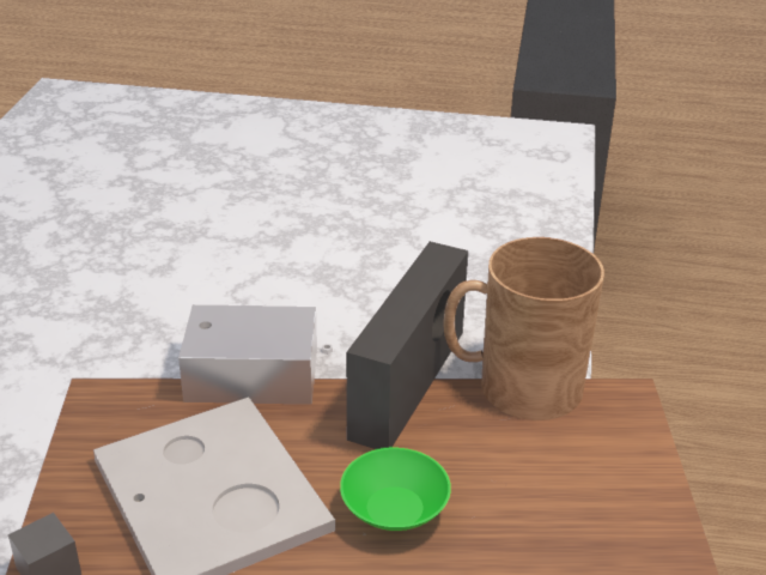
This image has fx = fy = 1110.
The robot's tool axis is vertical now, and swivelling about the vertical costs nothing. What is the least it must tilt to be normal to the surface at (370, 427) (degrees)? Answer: 90°
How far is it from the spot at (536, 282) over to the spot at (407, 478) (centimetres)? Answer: 23 centimetres
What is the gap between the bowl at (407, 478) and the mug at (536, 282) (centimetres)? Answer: 11 centimetres
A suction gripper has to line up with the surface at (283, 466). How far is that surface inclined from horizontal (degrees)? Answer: 0°
